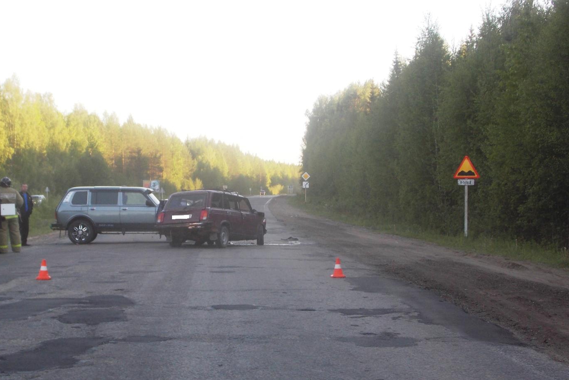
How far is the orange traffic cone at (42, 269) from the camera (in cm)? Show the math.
Opposite edges: (44, 259), (38, 280)
True span ≈ 40.1 cm
Span in pixels = √((44 − 38)² + (280 − 259)²) = 22 px
Focal length ≈ 690 px
Depth = focal length × true span / span in pixels = 690 × 40.1 / 22 = 1257.7 cm
